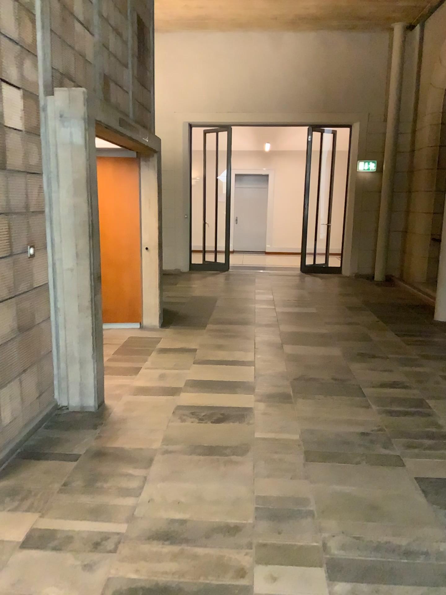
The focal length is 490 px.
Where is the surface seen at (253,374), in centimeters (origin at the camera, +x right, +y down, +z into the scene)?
(28, 74, 440)

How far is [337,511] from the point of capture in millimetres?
2490

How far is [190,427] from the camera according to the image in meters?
3.38

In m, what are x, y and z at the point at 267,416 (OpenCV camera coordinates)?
(0.33, 0.90, 3.57)

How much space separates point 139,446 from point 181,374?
1.30 m

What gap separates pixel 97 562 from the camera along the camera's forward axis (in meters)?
2.11

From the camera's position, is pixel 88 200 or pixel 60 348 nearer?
pixel 88 200

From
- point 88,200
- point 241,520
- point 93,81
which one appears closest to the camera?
point 241,520

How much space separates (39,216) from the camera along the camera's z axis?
3357 mm

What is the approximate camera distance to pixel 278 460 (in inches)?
117

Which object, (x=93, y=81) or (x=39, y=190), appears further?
(x=93, y=81)

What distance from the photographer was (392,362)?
4785mm

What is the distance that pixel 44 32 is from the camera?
329cm

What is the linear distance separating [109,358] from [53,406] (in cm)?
116

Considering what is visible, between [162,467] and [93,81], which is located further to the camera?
[93,81]

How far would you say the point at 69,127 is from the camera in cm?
333

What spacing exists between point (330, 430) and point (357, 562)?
1258mm

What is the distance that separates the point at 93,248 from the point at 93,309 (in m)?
0.43

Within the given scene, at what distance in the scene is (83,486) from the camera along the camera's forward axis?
2682 millimetres

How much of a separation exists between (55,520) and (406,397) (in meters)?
2.77

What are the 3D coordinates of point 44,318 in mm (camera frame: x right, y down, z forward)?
(-1256, 194, 3492)

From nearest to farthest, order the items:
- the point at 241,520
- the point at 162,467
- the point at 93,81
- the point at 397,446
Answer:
the point at 241,520 < the point at 162,467 < the point at 397,446 < the point at 93,81

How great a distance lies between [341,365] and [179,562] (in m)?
2.92
